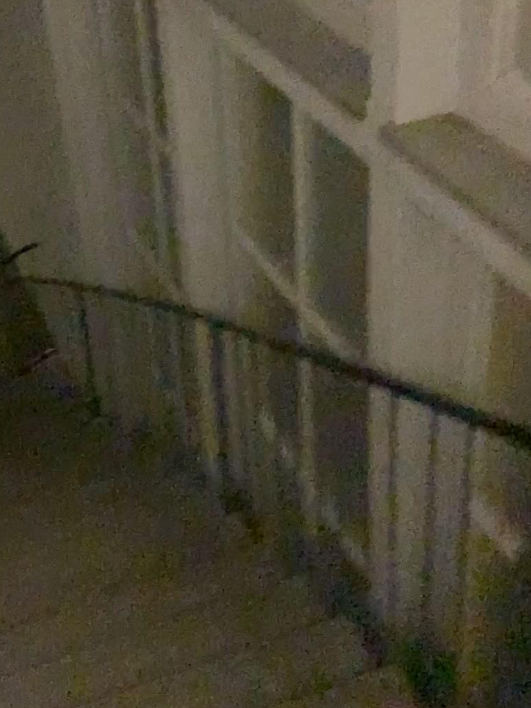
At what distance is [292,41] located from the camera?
3189mm

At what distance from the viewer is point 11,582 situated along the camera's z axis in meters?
4.07

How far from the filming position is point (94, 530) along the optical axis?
174 inches

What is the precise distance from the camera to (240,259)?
4.40 meters

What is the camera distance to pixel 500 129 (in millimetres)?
2489

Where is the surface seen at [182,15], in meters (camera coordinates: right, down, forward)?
(-0.31, -1.26, 4.01)

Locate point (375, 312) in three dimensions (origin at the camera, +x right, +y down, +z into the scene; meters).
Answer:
(0.30, -0.12, 3.06)

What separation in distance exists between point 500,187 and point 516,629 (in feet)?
3.00

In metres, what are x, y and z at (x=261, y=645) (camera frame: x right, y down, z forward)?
(-0.01, 0.81, 3.21)

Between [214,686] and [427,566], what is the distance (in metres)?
0.75

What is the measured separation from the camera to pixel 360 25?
118 inches

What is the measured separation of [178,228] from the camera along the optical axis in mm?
4586

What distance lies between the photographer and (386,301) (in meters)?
3.02

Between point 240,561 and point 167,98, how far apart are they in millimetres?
1791

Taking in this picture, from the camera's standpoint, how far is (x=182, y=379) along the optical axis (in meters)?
4.80
